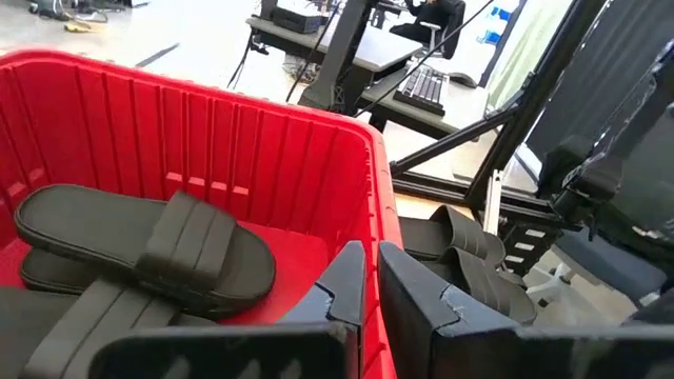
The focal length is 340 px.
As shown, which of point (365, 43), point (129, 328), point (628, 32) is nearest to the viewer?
point (129, 328)

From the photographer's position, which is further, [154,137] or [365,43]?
[365,43]

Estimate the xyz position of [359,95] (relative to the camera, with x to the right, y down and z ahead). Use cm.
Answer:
(5.8, -28.8, 100.4)

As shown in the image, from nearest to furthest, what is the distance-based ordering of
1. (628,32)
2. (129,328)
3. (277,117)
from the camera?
(129,328) → (277,117) → (628,32)

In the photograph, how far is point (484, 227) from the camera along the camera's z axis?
68.4cm

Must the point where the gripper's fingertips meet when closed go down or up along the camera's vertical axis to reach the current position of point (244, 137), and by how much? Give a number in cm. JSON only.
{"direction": "up", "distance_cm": 9.3}

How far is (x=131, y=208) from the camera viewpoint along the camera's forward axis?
1.204 feet

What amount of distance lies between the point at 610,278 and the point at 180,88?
1594 millimetres

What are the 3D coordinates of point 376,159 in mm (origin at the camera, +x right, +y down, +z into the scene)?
(42, -38, 389)

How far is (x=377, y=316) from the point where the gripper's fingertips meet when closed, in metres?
0.142

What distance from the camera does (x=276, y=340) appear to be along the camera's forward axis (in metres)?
0.035

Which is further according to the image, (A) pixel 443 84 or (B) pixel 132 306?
(A) pixel 443 84

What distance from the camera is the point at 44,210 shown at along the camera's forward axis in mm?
329

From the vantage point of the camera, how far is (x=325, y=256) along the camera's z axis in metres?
0.515

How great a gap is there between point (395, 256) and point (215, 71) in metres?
3.496

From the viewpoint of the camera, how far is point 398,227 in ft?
0.967

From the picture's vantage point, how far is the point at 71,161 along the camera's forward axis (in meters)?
0.452

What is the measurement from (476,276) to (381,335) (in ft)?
1.010

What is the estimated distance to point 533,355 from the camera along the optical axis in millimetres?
36

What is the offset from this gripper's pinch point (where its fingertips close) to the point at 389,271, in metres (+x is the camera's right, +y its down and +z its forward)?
(0.002, 0.001, -0.023)

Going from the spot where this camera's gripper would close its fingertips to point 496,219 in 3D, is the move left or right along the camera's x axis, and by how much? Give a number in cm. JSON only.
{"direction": "right", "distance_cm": 30.3}

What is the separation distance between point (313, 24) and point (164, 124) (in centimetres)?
76.2

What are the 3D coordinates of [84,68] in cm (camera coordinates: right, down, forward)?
(-30.3, -14.7, 40.0)

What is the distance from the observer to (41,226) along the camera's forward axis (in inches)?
12.48

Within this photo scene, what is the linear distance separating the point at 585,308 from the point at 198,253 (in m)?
2.010

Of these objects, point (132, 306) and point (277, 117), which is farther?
point (277, 117)

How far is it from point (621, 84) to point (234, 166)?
3.153m
